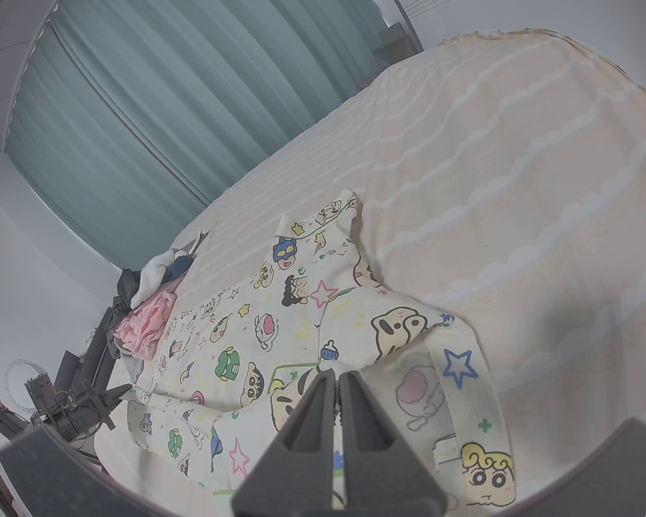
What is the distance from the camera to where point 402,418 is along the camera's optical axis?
0.388 feet

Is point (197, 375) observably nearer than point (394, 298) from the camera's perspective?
No

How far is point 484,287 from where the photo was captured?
14.1 centimetres

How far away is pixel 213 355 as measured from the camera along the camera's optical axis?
11.07 inches

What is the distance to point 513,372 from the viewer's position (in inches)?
3.86

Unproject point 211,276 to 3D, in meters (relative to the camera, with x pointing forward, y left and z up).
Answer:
(0.489, 0.273, -0.045)

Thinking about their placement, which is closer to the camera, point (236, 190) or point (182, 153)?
point (236, 190)

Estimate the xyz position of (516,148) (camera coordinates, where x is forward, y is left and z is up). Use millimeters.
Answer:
(153, -197, 114)

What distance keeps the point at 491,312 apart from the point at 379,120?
1.515ft

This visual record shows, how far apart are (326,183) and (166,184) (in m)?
1.638

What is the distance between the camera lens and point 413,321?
0.132m

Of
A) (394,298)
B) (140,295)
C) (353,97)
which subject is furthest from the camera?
(353,97)

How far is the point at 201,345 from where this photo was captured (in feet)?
1.036

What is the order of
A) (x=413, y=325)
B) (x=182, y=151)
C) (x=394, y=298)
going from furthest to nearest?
1. (x=182, y=151)
2. (x=394, y=298)
3. (x=413, y=325)

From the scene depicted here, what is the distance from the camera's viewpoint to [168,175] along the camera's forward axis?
1.357 metres

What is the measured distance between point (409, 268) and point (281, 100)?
4.664ft

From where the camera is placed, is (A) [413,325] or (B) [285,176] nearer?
(A) [413,325]

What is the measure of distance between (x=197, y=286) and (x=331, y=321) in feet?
1.596

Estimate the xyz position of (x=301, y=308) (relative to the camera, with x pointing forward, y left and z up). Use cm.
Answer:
(24.2, 2.5, -5.8)

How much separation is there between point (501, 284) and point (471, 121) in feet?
0.707

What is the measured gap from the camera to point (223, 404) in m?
0.215

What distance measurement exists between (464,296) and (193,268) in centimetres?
71.7

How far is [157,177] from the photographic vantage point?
1348mm
